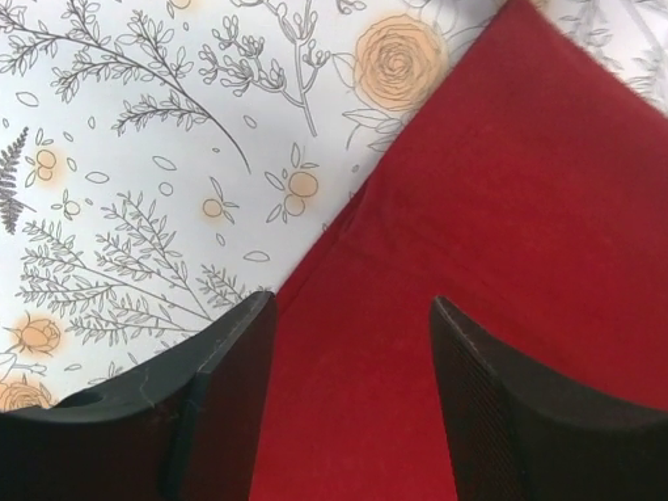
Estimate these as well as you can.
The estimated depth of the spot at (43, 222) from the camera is 9.4 in.
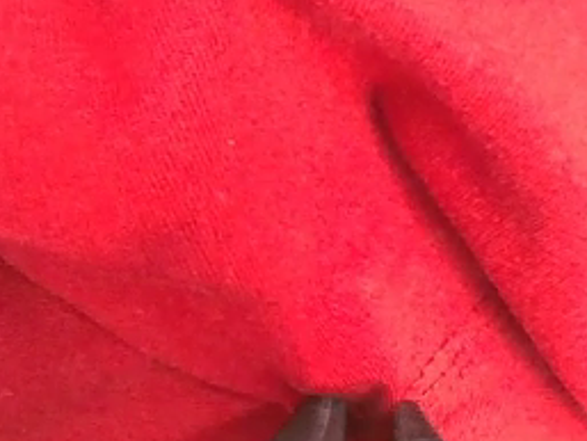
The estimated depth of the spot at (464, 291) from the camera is 5.5 in.
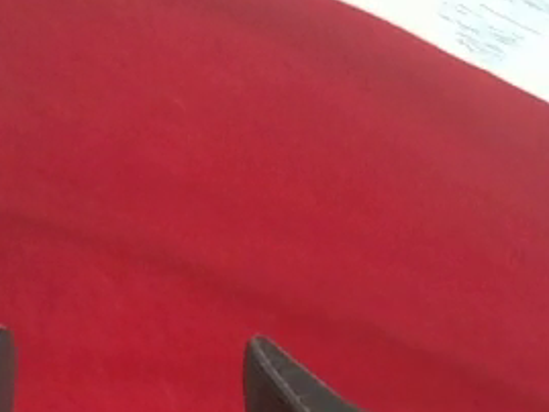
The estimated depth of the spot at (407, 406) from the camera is 12.8 in.
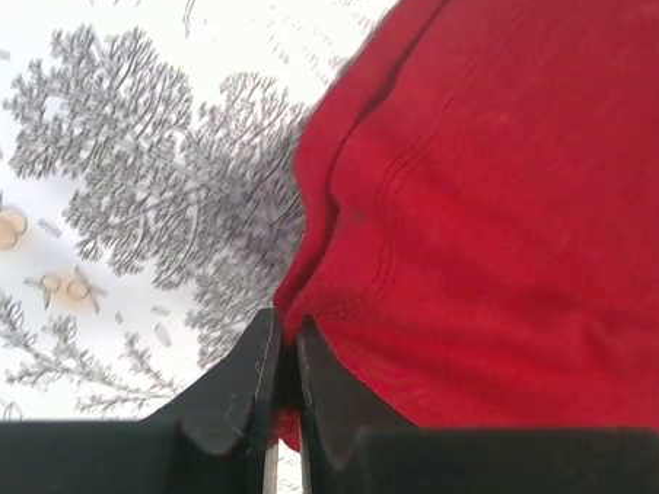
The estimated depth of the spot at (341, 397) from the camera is 3.5 in.
